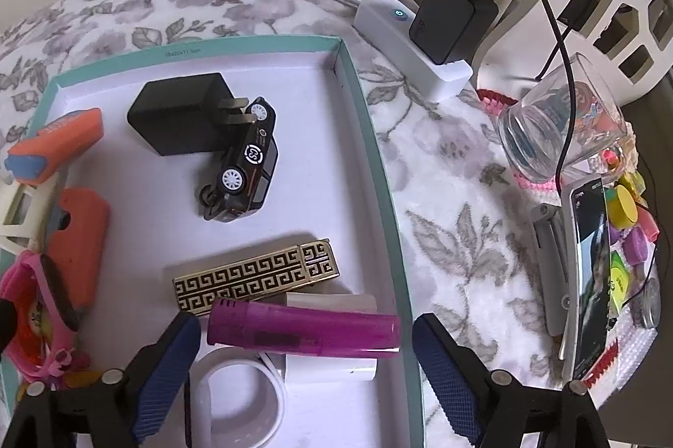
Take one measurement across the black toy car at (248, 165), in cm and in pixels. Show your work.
Real size ~ 2.7 cm
Opposite edges: (225, 153), (271, 178)
Apparent size = sqrt((271 - 225)**2 + (178 - 153)**2) = 52 px
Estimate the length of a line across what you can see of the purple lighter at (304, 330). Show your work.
Real size ~ 1.9 cm
Opposite edges: (302, 354), (306, 308)
Apparent size = sqrt((306 - 302)**2 + (354 - 308)**2) = 46 px
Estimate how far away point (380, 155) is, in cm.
15.3
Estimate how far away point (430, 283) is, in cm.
16.8
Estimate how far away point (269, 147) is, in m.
0.152
